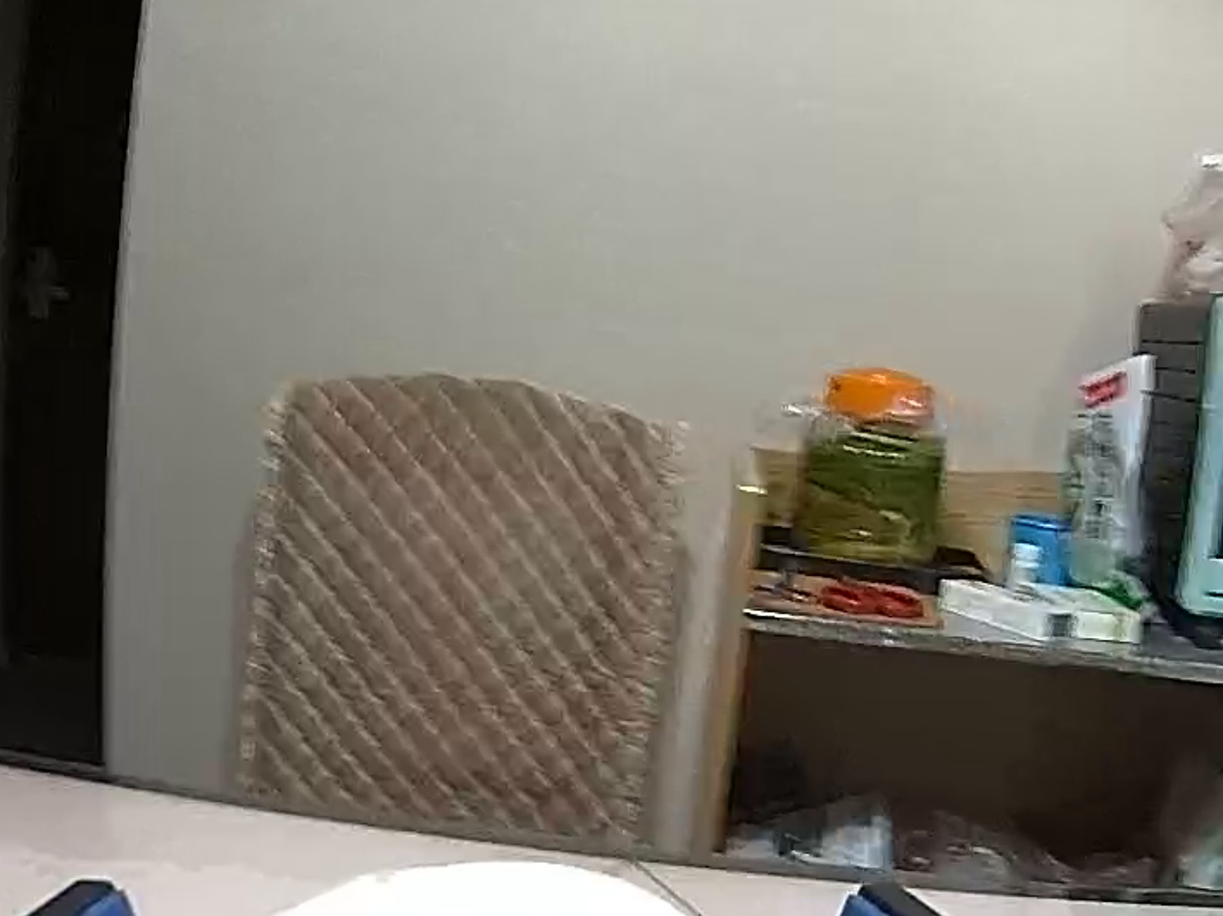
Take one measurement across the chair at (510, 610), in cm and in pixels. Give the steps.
Physical span ≈ 45.2 cm
Endpoints: (241, 576), (681, 633)
Span in pixels = sqrt((681 - 241)^2 + (633 - 576)^2) = 444 px
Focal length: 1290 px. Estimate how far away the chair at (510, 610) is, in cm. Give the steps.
Depth = focal length * physical span / span in pixels = 1290 * 45.2 / 444 = 131.3 cm
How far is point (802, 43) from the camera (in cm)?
126.2
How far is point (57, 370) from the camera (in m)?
3.09
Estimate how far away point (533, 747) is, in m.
1.29
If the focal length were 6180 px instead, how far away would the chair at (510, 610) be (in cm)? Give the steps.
Depth = focal length * physical span / span in pixels = 6180 * 45.2 / 444 = 629.1 cm
